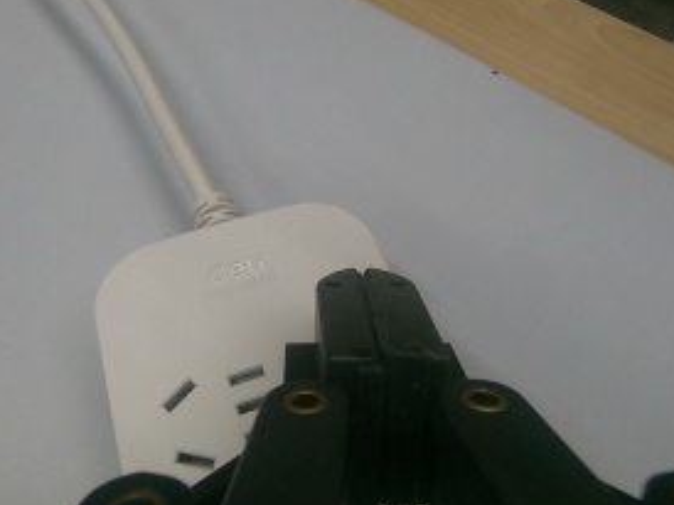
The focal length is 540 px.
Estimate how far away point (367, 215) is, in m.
0.17
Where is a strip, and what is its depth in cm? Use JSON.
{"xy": [200, 343], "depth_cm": 11.6}
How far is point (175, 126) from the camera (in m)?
0.16
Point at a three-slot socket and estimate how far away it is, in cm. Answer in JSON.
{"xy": [210, 412], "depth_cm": 10.9}
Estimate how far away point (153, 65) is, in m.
0.21
